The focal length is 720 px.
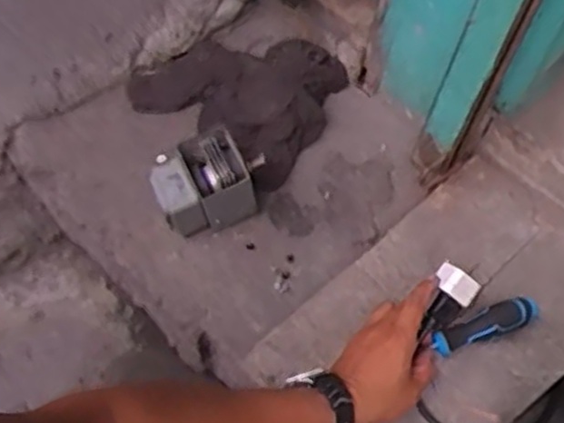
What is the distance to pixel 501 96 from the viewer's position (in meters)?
0.817

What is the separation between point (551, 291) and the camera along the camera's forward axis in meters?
0.796

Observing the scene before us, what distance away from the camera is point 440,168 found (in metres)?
0.825

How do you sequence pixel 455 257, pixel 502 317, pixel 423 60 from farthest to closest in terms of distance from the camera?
pixel 423 60
pixel 455 257
pixel 502 317

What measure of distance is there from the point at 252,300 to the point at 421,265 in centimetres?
19.4

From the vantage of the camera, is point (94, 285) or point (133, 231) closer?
point (133, 231)

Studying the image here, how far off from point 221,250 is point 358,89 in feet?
1.065

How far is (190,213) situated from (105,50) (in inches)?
11.68

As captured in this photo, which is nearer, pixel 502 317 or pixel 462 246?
pixel 502 317

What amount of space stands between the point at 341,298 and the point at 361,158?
254 millimetres

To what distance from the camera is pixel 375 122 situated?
3.196 ft

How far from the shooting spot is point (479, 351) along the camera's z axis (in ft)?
2.453

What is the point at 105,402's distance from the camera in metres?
0.488

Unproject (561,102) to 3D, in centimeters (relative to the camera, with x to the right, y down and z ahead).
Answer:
(33.4, -13.1, 85.9)

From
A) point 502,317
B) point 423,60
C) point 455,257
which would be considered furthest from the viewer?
point 423,60

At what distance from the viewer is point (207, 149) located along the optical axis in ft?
2.659

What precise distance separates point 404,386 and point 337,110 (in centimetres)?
42.4

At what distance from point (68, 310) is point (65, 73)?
30.5cm

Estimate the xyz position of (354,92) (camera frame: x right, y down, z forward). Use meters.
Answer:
(0.100, -0.164, 0.991)

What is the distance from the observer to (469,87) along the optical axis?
74.1 centimetres

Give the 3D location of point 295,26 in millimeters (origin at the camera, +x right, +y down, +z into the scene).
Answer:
(19, -262, 1022)

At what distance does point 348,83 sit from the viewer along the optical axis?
3.307ft

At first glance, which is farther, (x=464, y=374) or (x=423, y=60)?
(x=423, y=60)
